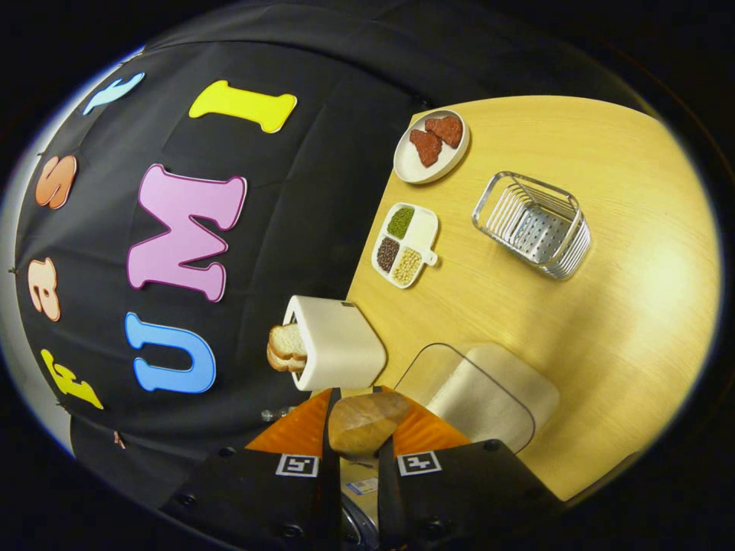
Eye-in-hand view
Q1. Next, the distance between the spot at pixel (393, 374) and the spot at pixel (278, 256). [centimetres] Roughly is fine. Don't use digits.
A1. Forty-four centimetres

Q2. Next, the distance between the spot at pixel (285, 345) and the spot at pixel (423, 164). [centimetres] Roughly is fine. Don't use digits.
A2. Forty-eight centimetres

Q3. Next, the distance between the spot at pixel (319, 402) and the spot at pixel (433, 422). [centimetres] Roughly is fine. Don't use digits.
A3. Six centimetres

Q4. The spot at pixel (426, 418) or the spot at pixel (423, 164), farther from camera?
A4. The spot at pixel (423, 164)

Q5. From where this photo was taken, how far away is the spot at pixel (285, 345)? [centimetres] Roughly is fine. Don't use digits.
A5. Forty centimetres

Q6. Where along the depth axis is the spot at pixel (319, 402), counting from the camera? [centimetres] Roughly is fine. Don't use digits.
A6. Eleven centimetres

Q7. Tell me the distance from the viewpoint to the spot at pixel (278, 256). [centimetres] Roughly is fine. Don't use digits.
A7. Sixty-two centimetres

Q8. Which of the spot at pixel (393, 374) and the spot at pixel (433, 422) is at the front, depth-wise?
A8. The spot at pixel (433, 422)

